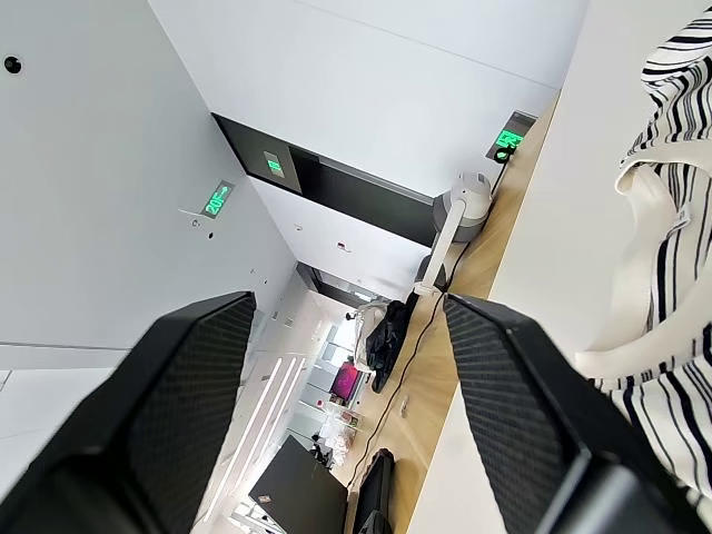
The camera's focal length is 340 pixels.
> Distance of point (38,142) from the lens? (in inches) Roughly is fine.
57
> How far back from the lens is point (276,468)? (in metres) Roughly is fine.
0.80
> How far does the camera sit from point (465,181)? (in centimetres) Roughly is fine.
66
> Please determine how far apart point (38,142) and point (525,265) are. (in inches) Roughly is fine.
79
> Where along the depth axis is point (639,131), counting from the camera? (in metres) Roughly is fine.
0.27
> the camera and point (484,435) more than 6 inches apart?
no
